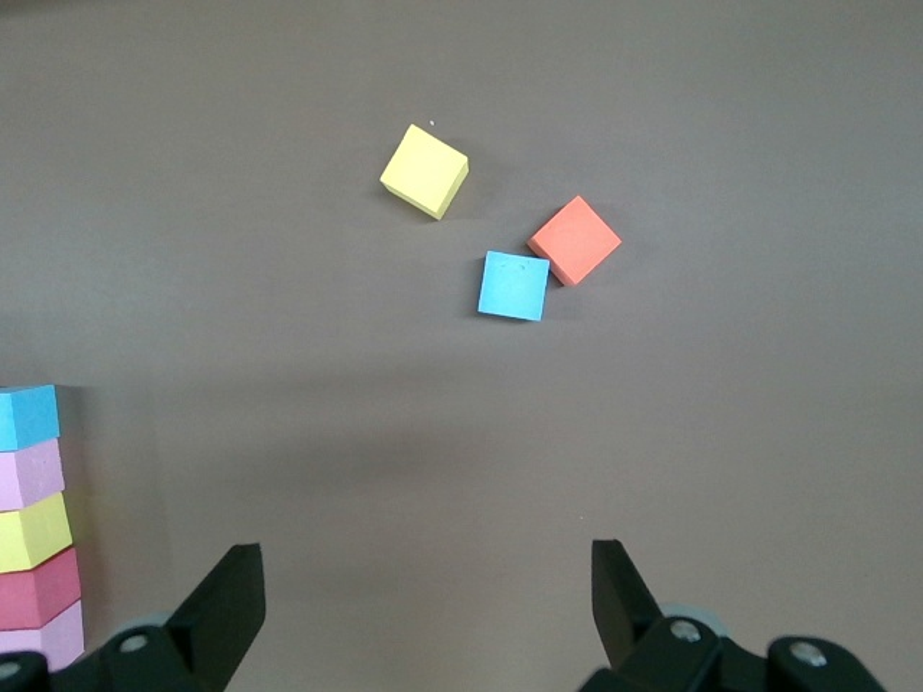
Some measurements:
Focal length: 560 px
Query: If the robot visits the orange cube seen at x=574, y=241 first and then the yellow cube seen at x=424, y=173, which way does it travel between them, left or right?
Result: left
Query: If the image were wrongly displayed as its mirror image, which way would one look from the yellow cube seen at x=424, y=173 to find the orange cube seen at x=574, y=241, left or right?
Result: left
